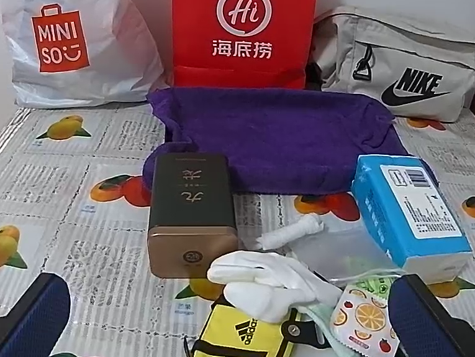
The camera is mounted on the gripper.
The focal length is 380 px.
1. Compared with the right side of the image, does the left side show more or less of the blue tissue pack?
less
2. If I drag the yellow pouch straight toward the fruit-print face mask, which way does it move in the image, left or right?
right
